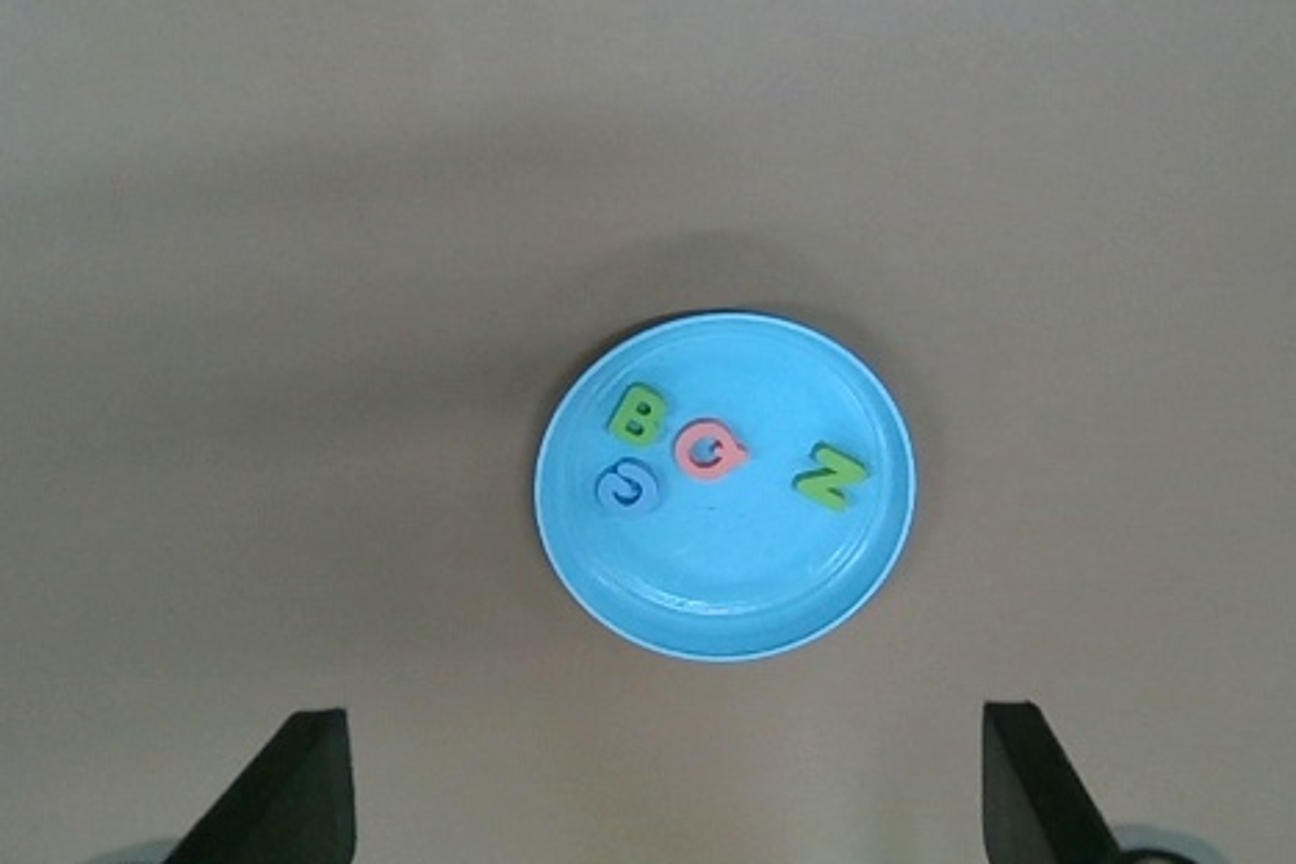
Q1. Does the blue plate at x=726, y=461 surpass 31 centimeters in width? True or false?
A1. False.

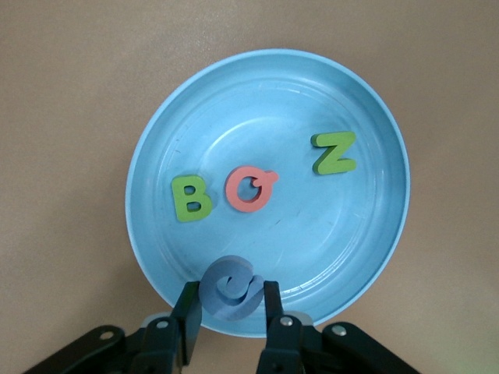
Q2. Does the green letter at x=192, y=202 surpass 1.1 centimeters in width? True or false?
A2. True.

